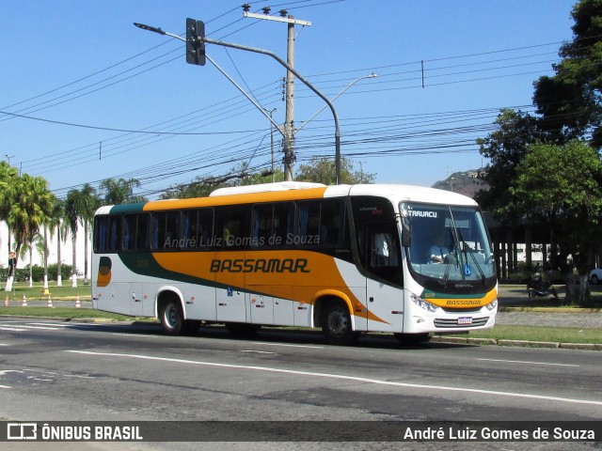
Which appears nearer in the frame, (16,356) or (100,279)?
(16,356)

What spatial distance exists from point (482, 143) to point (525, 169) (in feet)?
15.0

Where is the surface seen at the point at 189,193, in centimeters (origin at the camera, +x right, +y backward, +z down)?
(-925, -6750, -269)

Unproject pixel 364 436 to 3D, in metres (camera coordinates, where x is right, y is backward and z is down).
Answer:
(0.64, -8.15, 2.12)

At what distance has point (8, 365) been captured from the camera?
15.1 metres

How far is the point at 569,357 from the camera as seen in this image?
1546cm

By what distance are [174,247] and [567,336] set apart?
10390mm

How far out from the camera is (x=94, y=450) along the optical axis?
25.2 ft

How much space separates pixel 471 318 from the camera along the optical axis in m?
17.1

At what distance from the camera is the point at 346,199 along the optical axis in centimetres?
1808

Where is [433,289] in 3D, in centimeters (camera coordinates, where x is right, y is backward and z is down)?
(272, -1672, 132)

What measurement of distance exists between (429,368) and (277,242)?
676cm

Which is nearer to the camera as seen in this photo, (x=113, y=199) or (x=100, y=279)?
(x=100, y=279)

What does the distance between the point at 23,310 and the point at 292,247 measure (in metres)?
21.3

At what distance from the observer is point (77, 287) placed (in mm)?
70250

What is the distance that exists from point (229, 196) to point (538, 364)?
9.61 metres

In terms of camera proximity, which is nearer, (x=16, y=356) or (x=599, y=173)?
(x=16, y=356)

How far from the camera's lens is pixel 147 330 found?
25094mm

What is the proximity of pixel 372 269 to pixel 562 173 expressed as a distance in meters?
12.0

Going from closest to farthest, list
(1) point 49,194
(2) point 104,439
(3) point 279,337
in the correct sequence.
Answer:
(2) point 104,439 → (3) point 279,337 → (1) point 49,194

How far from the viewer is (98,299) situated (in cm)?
2458

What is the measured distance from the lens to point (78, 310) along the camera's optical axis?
35.1 m

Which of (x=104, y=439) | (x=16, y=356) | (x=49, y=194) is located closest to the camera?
(x=104, y=439)
